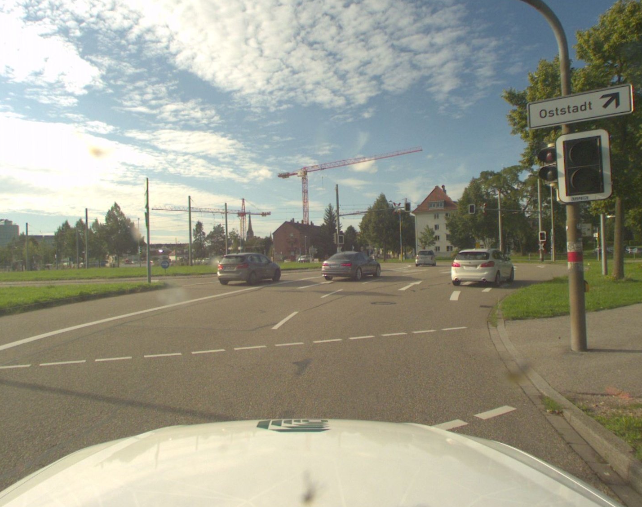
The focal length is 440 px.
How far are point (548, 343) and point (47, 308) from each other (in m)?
12.7

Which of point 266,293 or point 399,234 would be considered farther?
point 399,234

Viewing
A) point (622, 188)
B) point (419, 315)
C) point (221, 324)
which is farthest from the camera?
point (622, 188)

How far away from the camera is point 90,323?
942cm

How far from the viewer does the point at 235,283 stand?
21.9 meters

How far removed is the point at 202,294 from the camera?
16304mm

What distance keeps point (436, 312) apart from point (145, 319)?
277 inches

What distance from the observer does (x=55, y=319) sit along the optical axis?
9.78m

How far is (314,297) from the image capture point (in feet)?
48.0

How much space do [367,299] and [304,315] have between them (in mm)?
3852

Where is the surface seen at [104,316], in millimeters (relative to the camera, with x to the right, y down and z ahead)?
(-5498, 1565, 10585)

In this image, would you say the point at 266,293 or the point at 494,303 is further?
the point at 266,293

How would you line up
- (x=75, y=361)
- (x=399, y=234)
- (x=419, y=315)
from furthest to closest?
1. (x=399, y=234)
2. (x=419, y=315)
3. (x=75, y=361)

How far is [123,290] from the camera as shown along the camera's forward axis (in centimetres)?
1667

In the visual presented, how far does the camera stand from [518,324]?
913cm

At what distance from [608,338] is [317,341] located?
467cm

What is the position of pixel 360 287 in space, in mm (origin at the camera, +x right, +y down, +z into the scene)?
(1555, 1397, 18569)

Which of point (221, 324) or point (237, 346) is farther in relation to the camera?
point (221, 324)

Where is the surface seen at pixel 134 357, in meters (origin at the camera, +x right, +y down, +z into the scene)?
(-2.78, 1.52, 6.23)

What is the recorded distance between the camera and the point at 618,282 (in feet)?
53.7

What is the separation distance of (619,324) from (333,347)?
5.61m

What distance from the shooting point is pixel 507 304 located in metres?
10.8

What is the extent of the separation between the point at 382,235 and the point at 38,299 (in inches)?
2725
